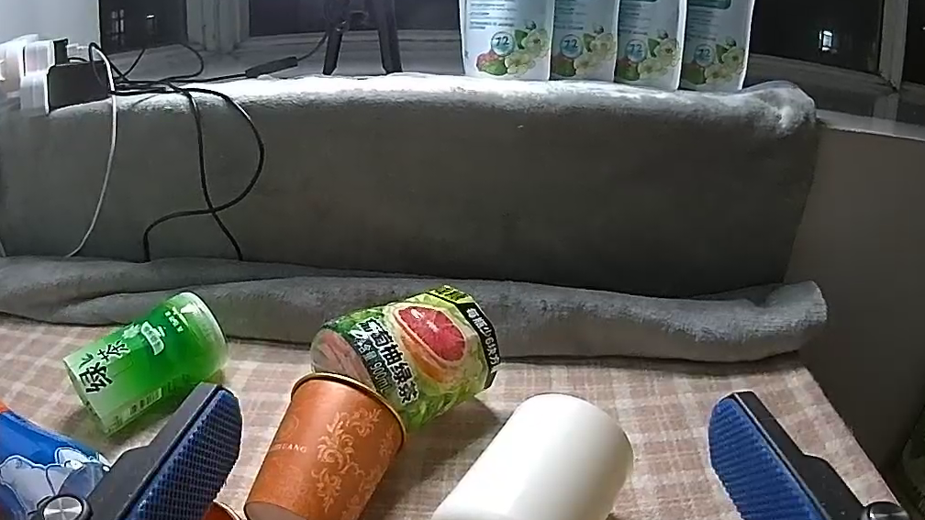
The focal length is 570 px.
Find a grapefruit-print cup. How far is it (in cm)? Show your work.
Location: (414, 359)
Opposite edges: (378, 306), (440, 416)
Span in the image = sqrt((440 - 378)^2 + (416 - 306)^2) = 126 px
Actual span: about 7.6 cm
Distance = focal length * actual span / span in the image = 570 * 7.6 / 126 = 34.4 cm
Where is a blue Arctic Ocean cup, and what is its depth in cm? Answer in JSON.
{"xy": [10, 460], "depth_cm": 20.9}
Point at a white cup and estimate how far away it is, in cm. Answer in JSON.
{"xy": [533, 506], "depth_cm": 21.8}
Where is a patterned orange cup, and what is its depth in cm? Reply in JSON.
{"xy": [331, 460], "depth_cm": 25.8}
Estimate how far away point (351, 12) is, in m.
0.487
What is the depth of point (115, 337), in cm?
33.7
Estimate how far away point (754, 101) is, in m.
0.419
